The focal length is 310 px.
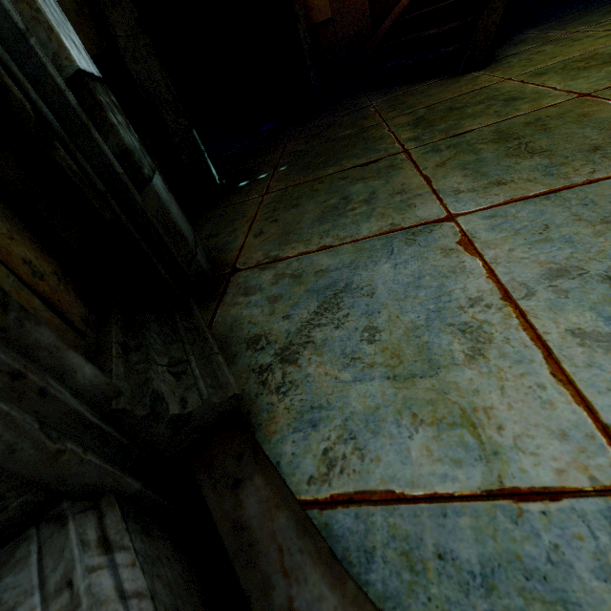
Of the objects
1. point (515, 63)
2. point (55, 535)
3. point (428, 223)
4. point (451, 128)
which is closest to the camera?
point (55, 535)

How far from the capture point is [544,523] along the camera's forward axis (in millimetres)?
549

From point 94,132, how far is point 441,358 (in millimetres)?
1363

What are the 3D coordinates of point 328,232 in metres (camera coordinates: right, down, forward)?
(0.13, -0.40, 1.65)

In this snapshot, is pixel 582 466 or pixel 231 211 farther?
pixel 231 211

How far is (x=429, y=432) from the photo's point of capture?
0.73 metres

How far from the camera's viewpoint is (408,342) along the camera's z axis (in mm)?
943

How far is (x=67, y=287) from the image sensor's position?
0.99 meters

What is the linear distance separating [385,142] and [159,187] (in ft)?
6.40

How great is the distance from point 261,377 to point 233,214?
1707mm

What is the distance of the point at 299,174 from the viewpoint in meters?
2.63

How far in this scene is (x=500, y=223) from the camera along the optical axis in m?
1.24

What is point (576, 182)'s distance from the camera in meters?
1.29

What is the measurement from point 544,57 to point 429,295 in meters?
3.59

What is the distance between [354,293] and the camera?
120 centimetres

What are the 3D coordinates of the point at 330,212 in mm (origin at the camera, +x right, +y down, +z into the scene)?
(152, -560, 1838)

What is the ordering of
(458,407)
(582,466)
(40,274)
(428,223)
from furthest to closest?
(428,223), (40,274), (458,407), (582,466)

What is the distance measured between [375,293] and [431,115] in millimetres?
2427

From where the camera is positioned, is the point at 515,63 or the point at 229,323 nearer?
the point at 229,323

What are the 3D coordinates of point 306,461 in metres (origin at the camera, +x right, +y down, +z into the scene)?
(0.00, 0.39, 0.77)

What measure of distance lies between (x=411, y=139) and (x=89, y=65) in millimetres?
2085

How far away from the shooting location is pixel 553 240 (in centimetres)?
108

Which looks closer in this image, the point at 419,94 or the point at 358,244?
the point at 358,244
